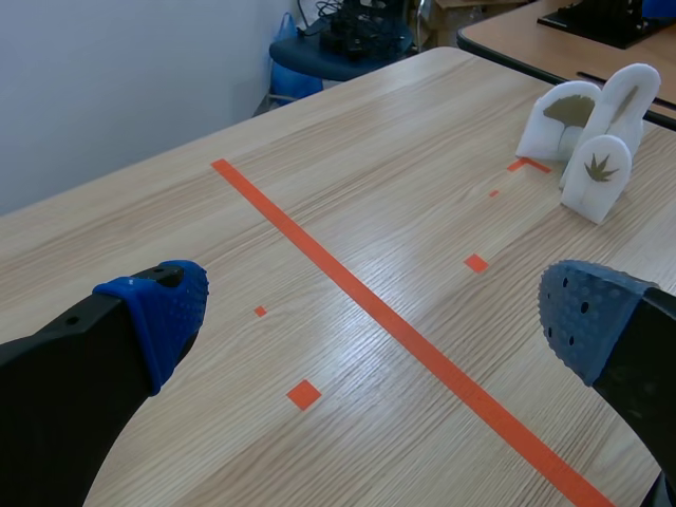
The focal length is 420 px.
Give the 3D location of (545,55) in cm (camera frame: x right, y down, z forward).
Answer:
(38.6, -39.0, 77.9)

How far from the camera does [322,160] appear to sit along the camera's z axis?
544mm

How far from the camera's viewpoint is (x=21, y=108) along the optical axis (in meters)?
0.989

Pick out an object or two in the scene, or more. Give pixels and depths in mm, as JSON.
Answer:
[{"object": "pointed brown leaf", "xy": [601, 168], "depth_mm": 440}]

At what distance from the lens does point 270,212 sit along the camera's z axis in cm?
47.4

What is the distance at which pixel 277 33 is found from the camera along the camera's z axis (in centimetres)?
185.1

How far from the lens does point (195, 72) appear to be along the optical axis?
1.456 m

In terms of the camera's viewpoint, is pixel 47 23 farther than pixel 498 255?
Yes

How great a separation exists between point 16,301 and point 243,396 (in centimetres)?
24.6

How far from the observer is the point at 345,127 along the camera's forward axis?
59.7cm

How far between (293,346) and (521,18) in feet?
3.086

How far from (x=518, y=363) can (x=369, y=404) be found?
0.431 feet

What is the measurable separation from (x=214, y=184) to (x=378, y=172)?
0.203 metres

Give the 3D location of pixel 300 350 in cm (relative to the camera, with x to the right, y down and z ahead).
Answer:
(-3.5, 7.6, 35.5)

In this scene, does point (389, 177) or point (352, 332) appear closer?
point (352, 332)

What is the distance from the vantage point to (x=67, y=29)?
1022mm

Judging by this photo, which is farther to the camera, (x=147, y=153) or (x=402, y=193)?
(x=147, y=153)

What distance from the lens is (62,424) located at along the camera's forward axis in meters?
0.070
